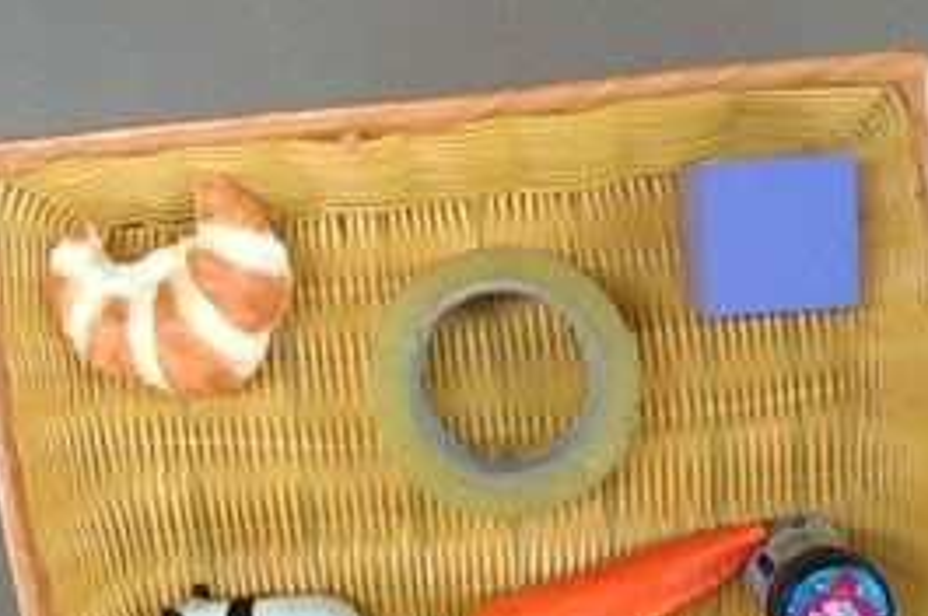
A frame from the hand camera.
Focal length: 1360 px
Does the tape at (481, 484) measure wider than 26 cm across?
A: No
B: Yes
A: No

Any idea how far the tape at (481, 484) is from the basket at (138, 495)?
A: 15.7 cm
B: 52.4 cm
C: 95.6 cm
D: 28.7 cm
A: 15.7 cm

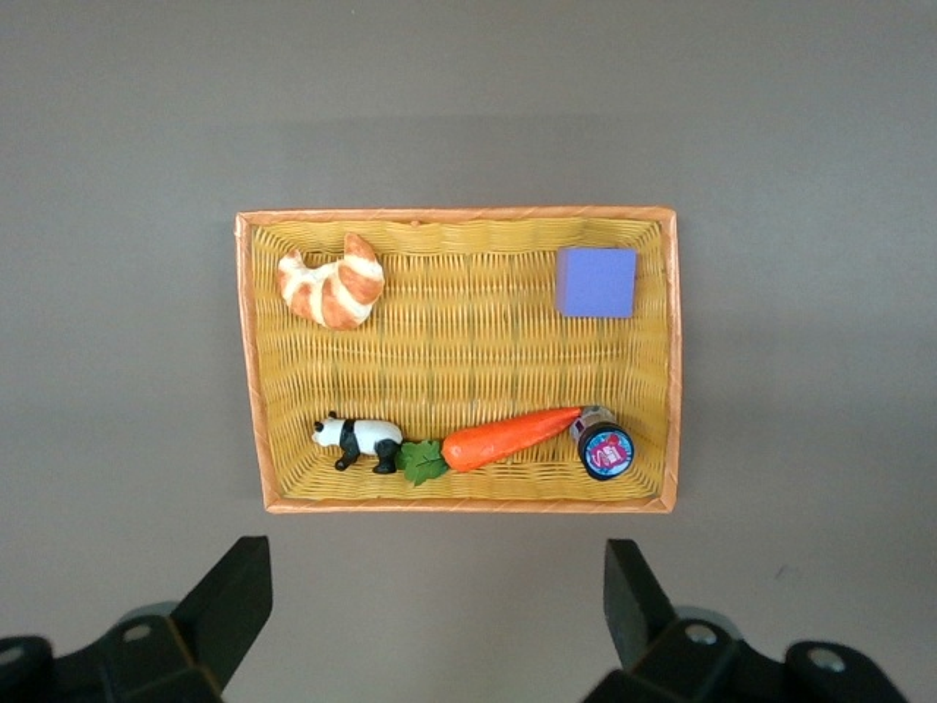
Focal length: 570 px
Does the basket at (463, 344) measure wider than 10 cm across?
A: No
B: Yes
B: Yes

